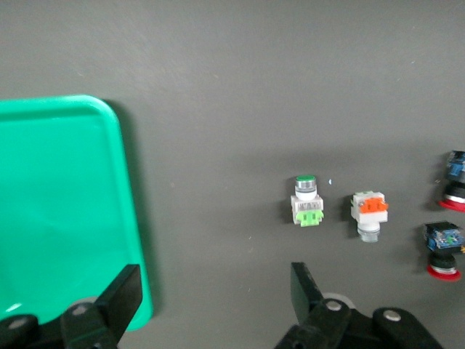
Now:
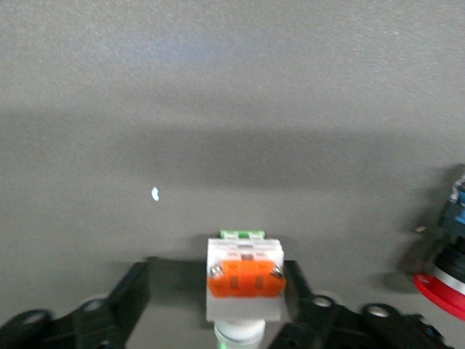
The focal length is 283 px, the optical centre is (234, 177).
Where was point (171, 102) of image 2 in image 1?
[335, 147]
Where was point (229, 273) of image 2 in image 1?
[367, 203]
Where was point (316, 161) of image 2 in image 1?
[389, 160]
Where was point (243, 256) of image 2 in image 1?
[370, 197]
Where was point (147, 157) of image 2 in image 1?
[327, 168]
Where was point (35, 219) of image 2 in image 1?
[286, 197]
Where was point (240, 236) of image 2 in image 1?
[364, 193]
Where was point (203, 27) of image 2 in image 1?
[345, 121]
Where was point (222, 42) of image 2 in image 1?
[352, 124]
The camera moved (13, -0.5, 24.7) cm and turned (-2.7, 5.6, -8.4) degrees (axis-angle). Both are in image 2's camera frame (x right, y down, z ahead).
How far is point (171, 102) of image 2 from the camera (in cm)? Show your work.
In image 1: (335, 147)
Lens distortion: small
With the camera's turn undone = (335, 147) rotated by (2.7, -5.6, 8.4) degrees = (309, 147)
Shift in x = 309 − 171 = 138 px
Pixels from centre = 309 − 234 = 75 px
Depth = (focal length × move right − pixels from centre × move ahead) / shift = (283 × 13 − 75 × 24.7) / 138 = (3679 − 1852.5) / 138 = 1826.5 / 138 = 13.2 cm
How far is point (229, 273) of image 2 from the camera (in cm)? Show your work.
In image 1: (367, 203)
Lens distortion: small
With the camera's turn undone = (367, 203) rotated by (2.7, -5.6, 8.4) degrees = (330, 205)
Shift in x = 330 − 229 = 101 px
Pixels from centre = 330 − 234 = 96 px
Depth = (focal length × move right − pixels from centre × move ahead) / shift = (283 × 13 − 96 × 24.7) / 101 = (3679 − 2371.2) / 101 = 1307.8 / 101 = 12.9 cm
